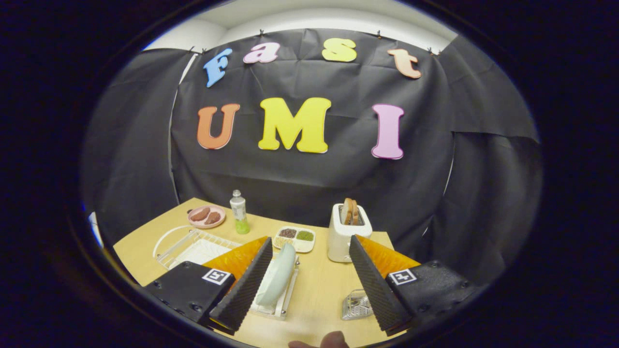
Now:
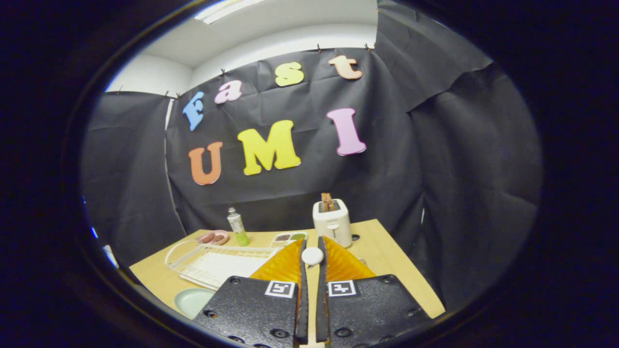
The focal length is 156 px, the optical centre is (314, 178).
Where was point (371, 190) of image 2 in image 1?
[388, 198]
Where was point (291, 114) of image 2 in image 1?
[331, 93]
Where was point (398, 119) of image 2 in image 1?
[441, 135]
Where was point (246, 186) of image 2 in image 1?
[256, 161]
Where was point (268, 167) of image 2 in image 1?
[288, 146]
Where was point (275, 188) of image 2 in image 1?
[290, 172]
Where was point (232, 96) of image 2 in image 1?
[265, 58]
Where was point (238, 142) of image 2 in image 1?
[259, 110]
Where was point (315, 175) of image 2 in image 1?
[339, 170]
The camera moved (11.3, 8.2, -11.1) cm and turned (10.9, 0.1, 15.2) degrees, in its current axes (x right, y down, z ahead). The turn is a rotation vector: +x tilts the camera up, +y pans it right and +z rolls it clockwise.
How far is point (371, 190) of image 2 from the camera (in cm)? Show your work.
Same point in image 1: (388, 198)
Lens distortion: too large to triangulate
Estimated depth ≈ 84.8 cm
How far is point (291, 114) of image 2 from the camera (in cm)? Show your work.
Same point in image 1: (331, 93)
Lens distortion: too large to triangulate
Estimated depth ≈ 84.3 cm
